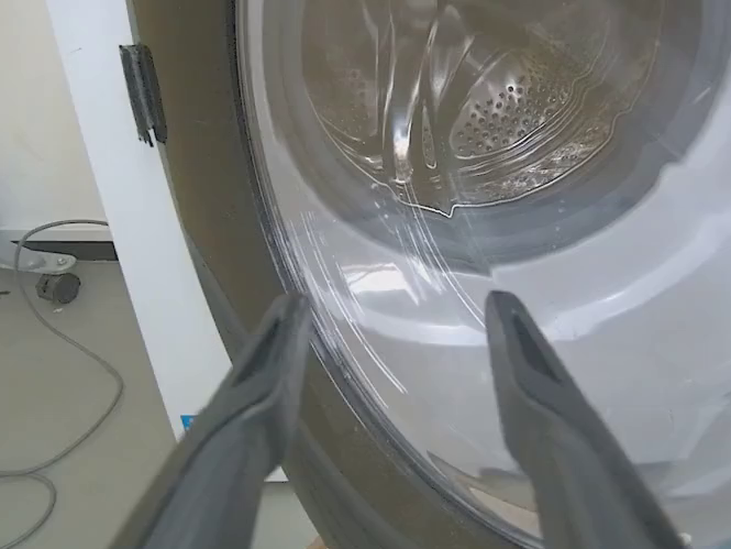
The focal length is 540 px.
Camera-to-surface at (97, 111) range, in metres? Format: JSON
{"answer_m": 0.389}
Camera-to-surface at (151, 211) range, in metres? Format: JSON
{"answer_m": 0.432}
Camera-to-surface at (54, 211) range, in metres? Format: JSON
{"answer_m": 1.036}
